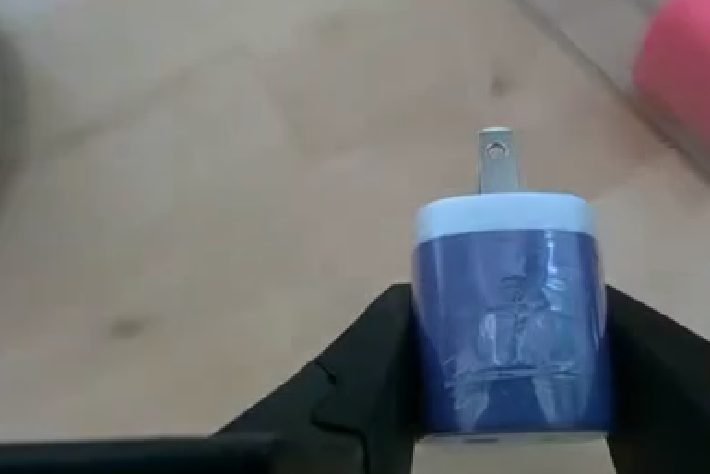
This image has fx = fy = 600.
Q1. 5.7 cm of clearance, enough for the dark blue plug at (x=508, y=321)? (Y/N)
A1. Y.

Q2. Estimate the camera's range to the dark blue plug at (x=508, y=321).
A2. The camera is 8.1 cm from the dark blue plug at (x=508, y=321).

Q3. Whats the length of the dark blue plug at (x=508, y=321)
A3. About 4.7 cm, I think.

